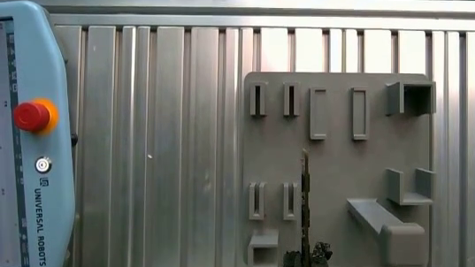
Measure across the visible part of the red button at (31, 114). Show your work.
Physical size ≈ 2.7 cm
Endpoints: (31, 102), (31, 131)
Size in the image = 131 - 102 = 29 px
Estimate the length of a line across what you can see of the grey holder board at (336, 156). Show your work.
Physical size ≈ 21.4 cm
Endpoints: (334, 265), (339, 74)
Size in the image = sqrt((339 - 334)^2 + (265 - 74)^2) = 191 px
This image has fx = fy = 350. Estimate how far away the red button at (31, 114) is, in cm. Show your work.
Distance from the camera = focal length * physical size / size in the image = 350 * 2.7 / 29 = 32.6 cm
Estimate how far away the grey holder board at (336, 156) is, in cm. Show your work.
Distance from the camera = focal length * physical size / size in the image = 350 * 21.4 / 191 = 39.2 cm
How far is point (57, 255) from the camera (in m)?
0.356
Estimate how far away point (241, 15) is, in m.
0.403
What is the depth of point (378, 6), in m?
0.401
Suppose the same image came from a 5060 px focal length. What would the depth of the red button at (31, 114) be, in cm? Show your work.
Distance from the camera = focal length * physical size / size in the image = 5060 * 2.7 / 29 = 471.1 cm
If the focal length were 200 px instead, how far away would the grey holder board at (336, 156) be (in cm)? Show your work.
Distance from the camera = focal length * physical size / size in the image = 200 * 21.4 / 191 = 22.4 cm
